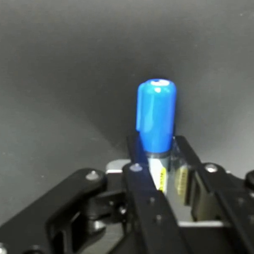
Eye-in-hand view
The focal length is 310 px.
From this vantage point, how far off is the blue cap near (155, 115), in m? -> 0.160 metres
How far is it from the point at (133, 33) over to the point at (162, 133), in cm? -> 5.4 centimetres
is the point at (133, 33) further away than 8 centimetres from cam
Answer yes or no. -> yes
